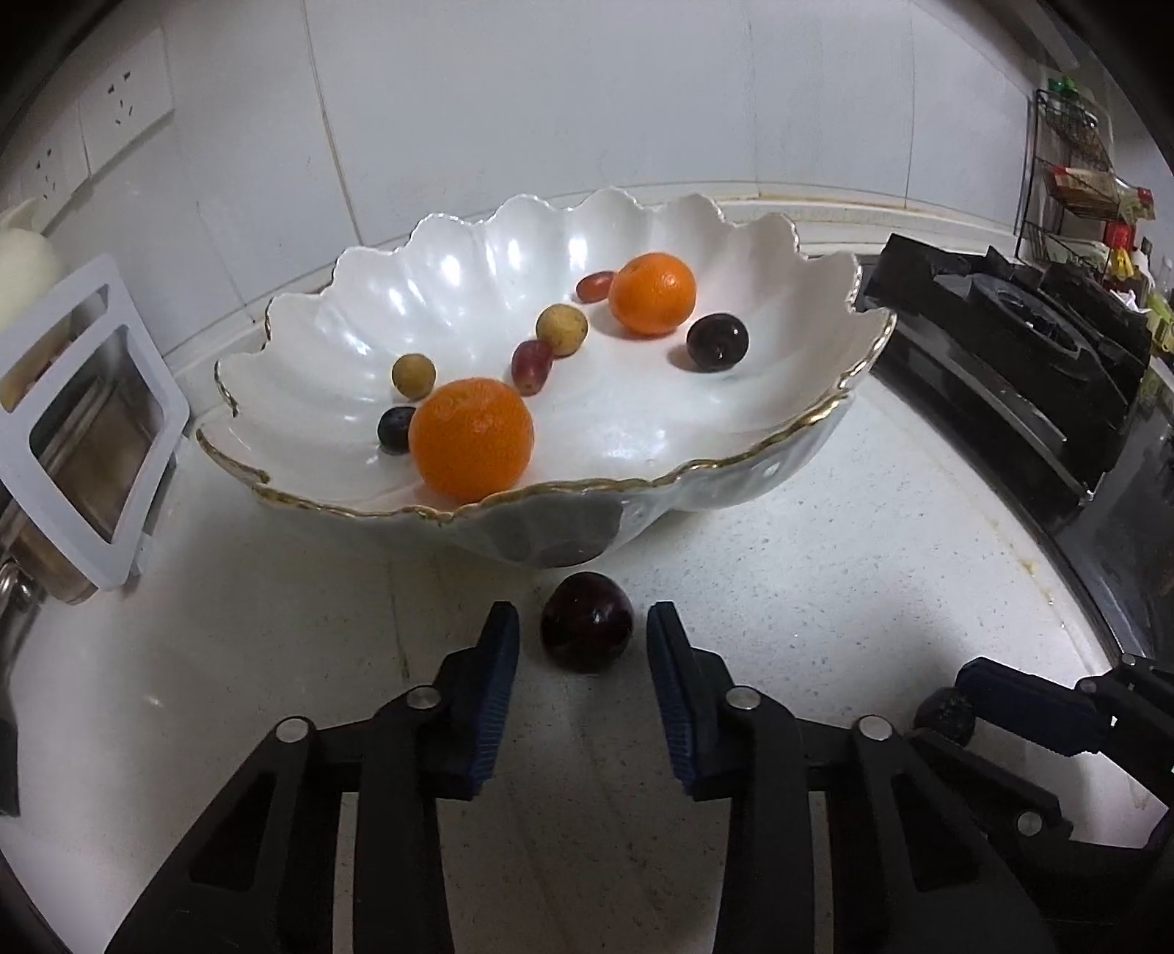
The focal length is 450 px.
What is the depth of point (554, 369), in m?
0.21
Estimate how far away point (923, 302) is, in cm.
19.7
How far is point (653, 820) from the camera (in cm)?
9.5
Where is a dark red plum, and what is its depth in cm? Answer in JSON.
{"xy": [588, 622], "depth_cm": 11.3}
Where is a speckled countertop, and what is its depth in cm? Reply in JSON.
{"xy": [808, 588], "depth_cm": 13.4}
